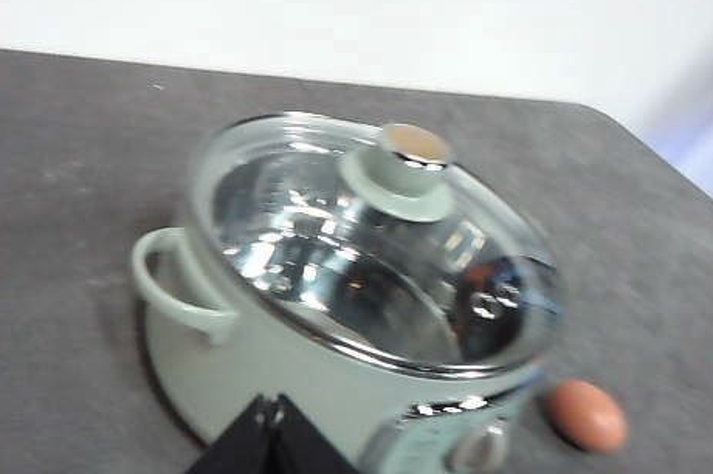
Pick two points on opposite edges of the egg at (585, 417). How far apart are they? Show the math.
True size ≈ 4.8 cm
Edge pixels: (563, 440), (609, 394)
Apparent size = √((609 − 563)² + (440 − 394)²) = 65 px
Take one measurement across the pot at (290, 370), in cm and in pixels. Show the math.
True size ≈ 23.1 cm
Edge pixels: (138, 239), (549, 347)
Apparent size = √((549 − 138)² + (347 − 239)²) = 425 px
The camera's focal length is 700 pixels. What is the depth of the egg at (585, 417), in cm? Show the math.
Depth = focal length × true size / apparent size = 700 × 4.8 / 65 = 51.7 cm
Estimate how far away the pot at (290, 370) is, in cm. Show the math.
Depth = focal length × true size / apparent size = 700 × 23.1 / 425 = 38.0 cm
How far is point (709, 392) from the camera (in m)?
0.630
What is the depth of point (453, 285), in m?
0.506
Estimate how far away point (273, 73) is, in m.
0.893
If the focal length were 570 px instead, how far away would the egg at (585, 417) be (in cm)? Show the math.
Depth = focal length × true size / apparent size = 570 × 4.8 / 65 = 42.1 cm
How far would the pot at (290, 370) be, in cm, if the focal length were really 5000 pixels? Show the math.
Depth = focal length × true size / apparent size = 5000 × 23.1 / 425 = 271.8 cm
